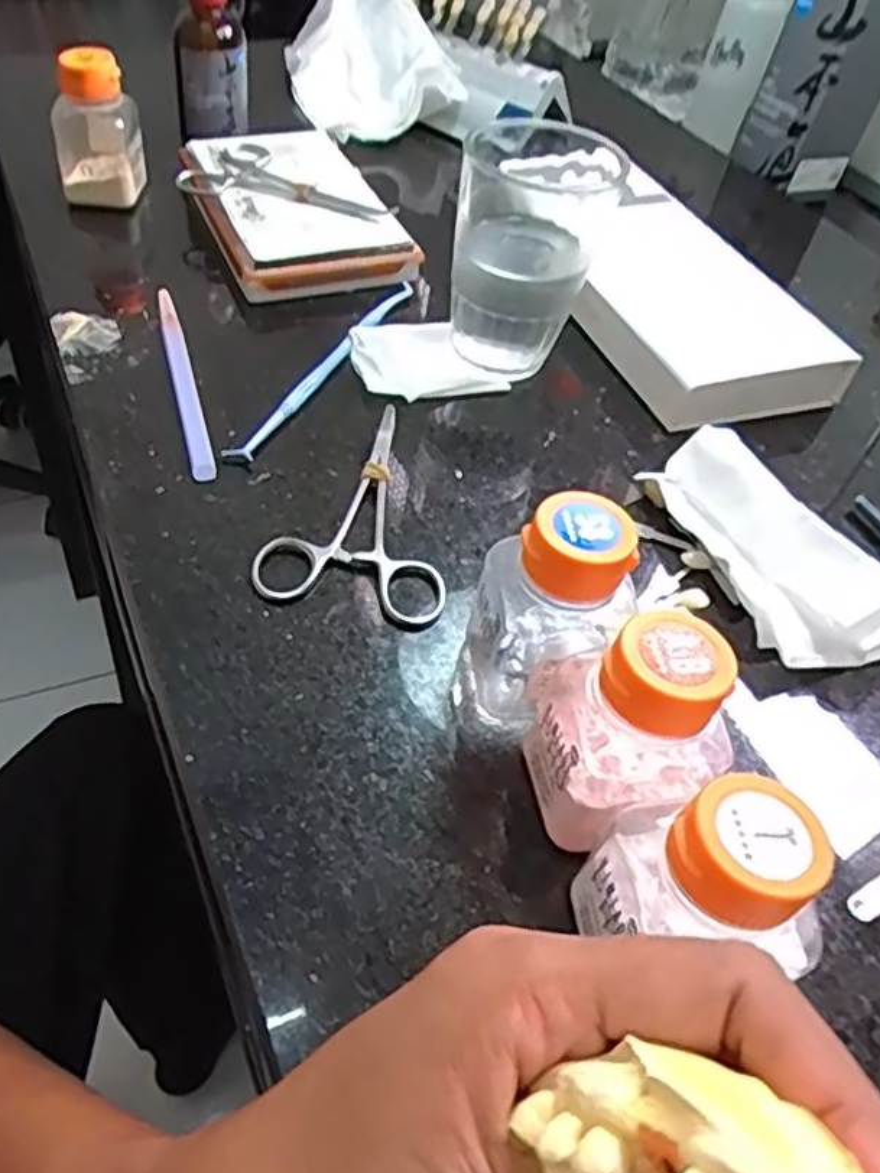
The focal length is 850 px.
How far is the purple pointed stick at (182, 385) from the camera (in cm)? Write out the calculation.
Edge pixels: (164, 287), (206, 483)
Real size ≈ 9.1 cm
Size in pixels = √((206 - 164)² + (483 - 287)²) = 200 px
Depth = focal length · real size / size in pixels = 850 · 9.1 / 200 = 38.7 cm
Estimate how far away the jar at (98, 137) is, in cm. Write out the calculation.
Edge pixels: (84, 44), (109, 210)
Real size ≈ 9.3 cm
Size in pixels = √((109 - 84)² + (210 - 44)²) = 168 px
Depth = focal length · real size / size in pixels = 850 · 9.3 / 168 = 47.1 cm
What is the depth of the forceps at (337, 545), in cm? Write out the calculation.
Edge pixels: (391, 404), (391, 624)
Real size ≈ 8.8 cm
Size in pixels = 624 - 404 = 220 px
Depth = focal length · real size / size in pixels = 850 · 8.8 / 220 = 34.0 cm
